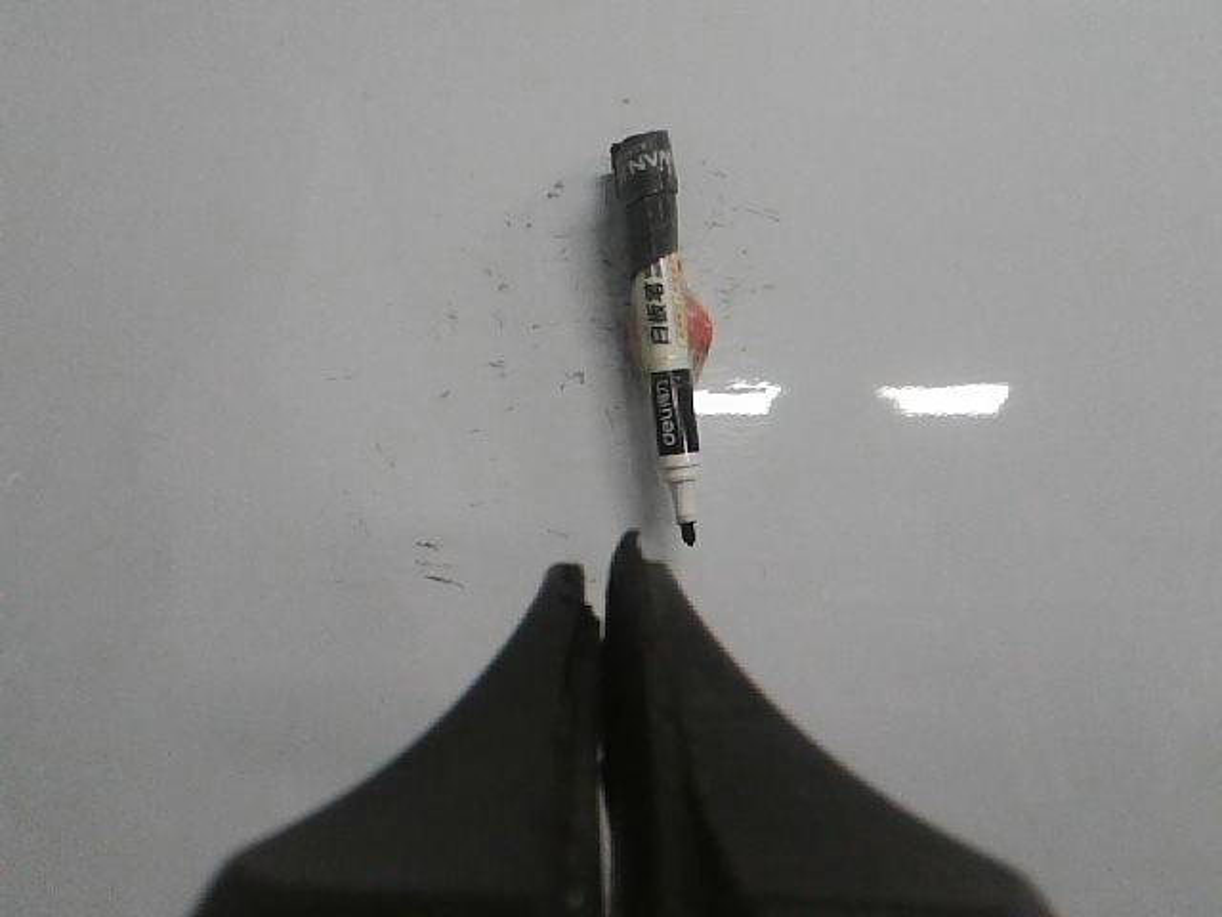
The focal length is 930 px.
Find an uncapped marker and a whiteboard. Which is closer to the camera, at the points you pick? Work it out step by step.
Uncapped marker: pixel (659, 344), depth ≈ 30.1 cm
Whiteboard: pixel (231, 287), depth ≈ 34.9 cm
Depths: 30.1 < 34.9
Closer: uncapped marker
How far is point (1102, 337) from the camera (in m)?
0.336
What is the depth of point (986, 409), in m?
0.337
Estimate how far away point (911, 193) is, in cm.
34.2
